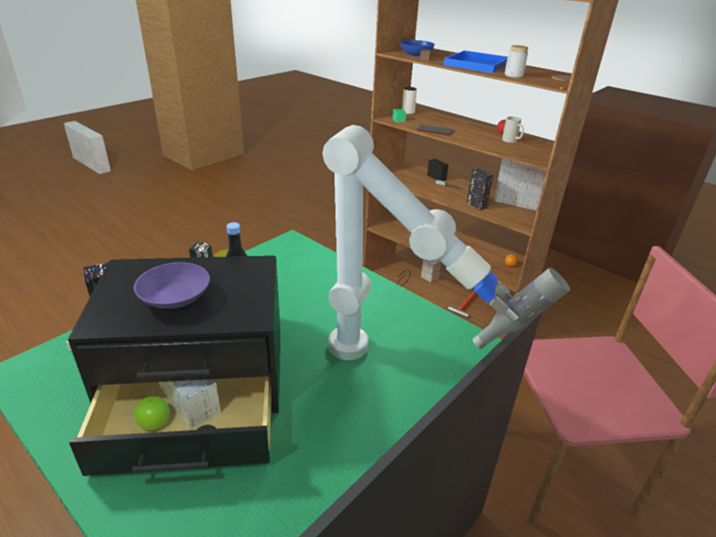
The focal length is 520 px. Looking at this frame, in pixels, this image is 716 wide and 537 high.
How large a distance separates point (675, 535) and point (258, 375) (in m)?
1.60

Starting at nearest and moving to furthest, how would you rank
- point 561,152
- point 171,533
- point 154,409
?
point 171,533, point 154,409, point 561,152

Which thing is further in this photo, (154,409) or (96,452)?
(154,409)

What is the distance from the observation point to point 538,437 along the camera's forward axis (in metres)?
2.07

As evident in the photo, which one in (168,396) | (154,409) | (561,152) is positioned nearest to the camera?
(154,409)

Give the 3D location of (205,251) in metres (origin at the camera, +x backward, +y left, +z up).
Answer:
(-1.385, 0.408, 0.045)

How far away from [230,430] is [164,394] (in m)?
0.28

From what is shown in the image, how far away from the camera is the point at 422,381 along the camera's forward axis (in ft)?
4.16

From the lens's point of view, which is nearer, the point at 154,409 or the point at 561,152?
the point at 154,409

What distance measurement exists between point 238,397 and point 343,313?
1.018 ft

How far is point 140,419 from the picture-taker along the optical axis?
3.496 ft

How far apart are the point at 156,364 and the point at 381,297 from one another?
70.5 cm

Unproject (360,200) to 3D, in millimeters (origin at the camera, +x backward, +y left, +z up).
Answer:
(-1110, -6, 145)

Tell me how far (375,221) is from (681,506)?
6.023ft

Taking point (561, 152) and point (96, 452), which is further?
point (561, 152)

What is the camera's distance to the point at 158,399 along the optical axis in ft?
3.59

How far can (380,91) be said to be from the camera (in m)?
2.45

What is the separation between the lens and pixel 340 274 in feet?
3.96

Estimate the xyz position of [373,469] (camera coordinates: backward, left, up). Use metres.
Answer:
(-0.904, -0.027, -0.351)

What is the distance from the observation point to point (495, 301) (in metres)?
1.06

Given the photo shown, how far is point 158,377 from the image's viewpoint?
1.06 m

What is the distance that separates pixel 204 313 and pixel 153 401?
0.707 ft

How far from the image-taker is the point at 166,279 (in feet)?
3.76
